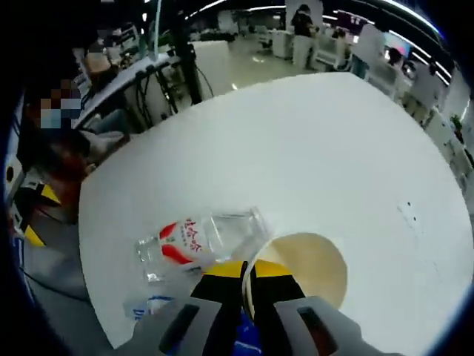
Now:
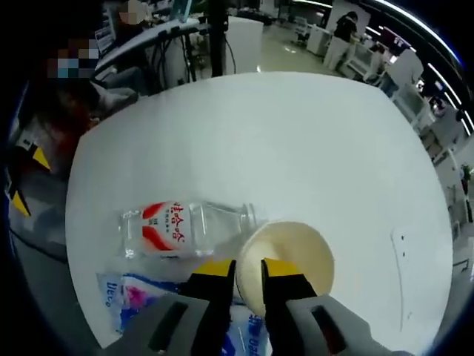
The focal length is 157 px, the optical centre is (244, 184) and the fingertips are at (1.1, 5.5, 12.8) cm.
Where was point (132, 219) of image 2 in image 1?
[149, 243]
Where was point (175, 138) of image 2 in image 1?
[173, 165]
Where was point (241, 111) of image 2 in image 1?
[229, 128]
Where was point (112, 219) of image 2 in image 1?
[128, 248]
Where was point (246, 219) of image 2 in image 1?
[254, 221]
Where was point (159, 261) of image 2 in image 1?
[182, 277]
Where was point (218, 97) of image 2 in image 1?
[205, 121]
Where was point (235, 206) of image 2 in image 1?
[242, 211]
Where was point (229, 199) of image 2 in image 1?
[235, 207]
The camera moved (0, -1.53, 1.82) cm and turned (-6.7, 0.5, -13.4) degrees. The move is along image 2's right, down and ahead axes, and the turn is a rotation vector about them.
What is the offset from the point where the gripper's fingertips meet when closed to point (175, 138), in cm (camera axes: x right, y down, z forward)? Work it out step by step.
Match in image 1: (173, 165)
Lens distortion: small
Without the rotation = (173, 165) rotated by (6.7, -0.5, 13.4) degrees = (178, 129)
Shift in y = 129 − 138 = -9 px, too small to triangulate
Depth ≈ 22.0 cm
Right of the camera ≈ -10.8 cm
Down from the camera ≈ -7.3 cm
From the fingertips = (right, down, depth) − fingertips = (-10.8, -7.3, 22.0) − (1.1, 5.5, 12.8) = (-11.9, -12.8, 9.2) cm
Would closing now pinch that exact spot? no
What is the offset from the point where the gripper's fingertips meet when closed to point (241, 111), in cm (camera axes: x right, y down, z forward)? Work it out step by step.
Match in image 1: (229, 128)
Lens distortion: small
Without the rotation = (229, 128) rotated by (6.7, -0.5, 13.4) degrees = (243, 104)
Shift in y = 104 − 111 = -7 px, too small to triangulate
Depth ≈ 25.0 cm
Right of the camera ≈ -0.5 cm
Down from the camera ≈ -12.6 cm
From the fingertips = (right, down, depth) − fingertips = (-0.5, -12.6, 25.0) − (1.1, 5.5, 12.8) = (-1.6, -18.1, 12.2) cm
Would closing now pinch that exact spot? no
